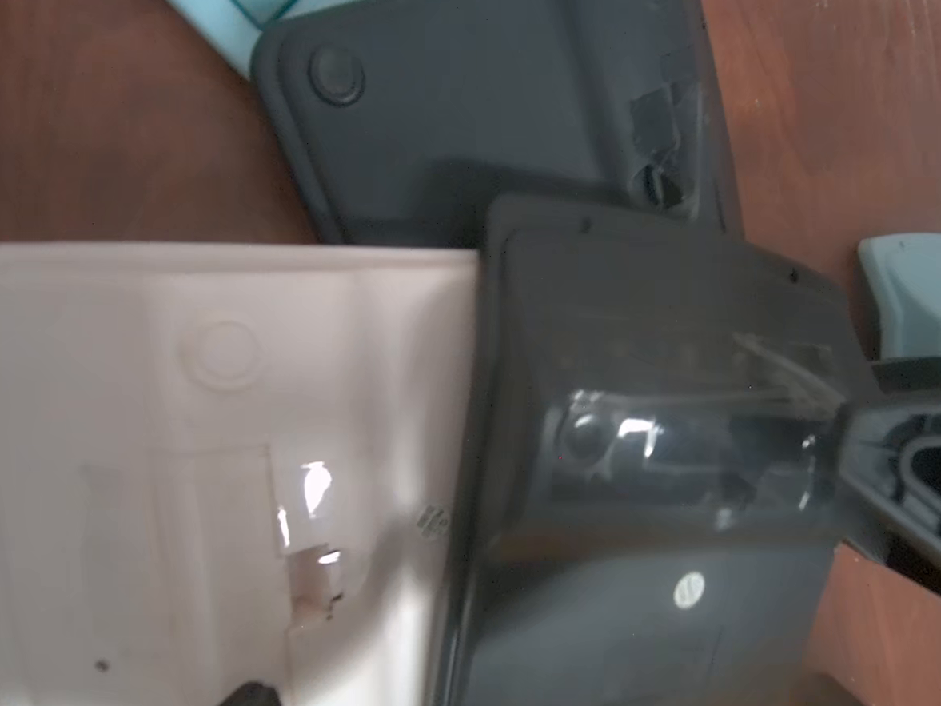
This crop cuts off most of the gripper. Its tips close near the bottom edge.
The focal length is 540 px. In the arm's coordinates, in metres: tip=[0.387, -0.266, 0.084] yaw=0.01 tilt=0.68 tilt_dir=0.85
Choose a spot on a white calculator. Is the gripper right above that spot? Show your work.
White calculator: at (157, 476)
Where the gripper would land: (427, 581)
Error right in the image ≈ -0.060 m
Error up in the image ≈ 0.038 m
Image right, in the arm's axes = (cos(yaw), sin(yaw)) = (cos(0.01), sin(0.01)) = (1.000, 0.010)
Image up, in the arm's axes = (-sin(yaw), cos(yaw)) = (-0.010, 1.000)
Move = error right × image right + error up × image up = -0.060 × (1.000, 0.010) + 0.038 × (-0.010, 1.000) = (-0.060, 0.037) m
Goal = tip + move = (0.387, -0.266) + (-0.060, 0.037) = (0.327, -0.229) m
Distance to move = √((-0.060)² + 0.037²) = 0.070 m
Lined up (within 0.02 m)? 0.070 ≥ 0.02, so no
